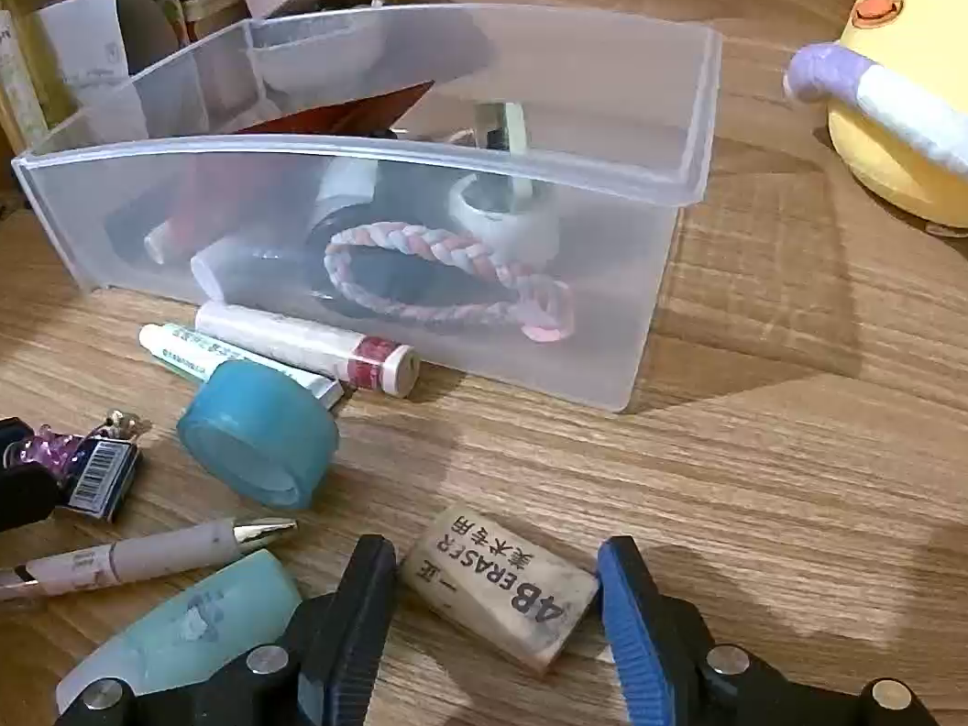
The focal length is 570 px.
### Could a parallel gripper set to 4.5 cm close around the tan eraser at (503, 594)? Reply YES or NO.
YES.

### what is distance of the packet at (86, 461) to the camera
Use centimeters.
The packet at (86, 461) sits about 14.5 cm away.

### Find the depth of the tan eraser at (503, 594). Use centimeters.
Roughly 11.5 cm.

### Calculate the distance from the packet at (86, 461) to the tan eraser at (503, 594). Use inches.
About 5.3 in.

